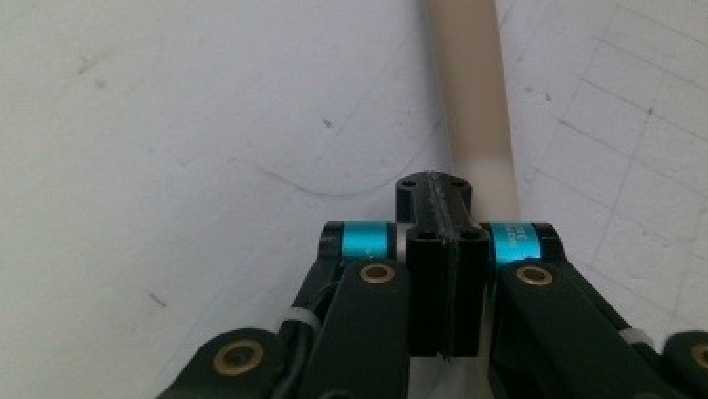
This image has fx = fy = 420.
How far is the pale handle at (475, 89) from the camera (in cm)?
12.9
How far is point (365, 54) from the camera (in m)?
0.139
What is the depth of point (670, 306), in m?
0.111
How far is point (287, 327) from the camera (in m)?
0.062
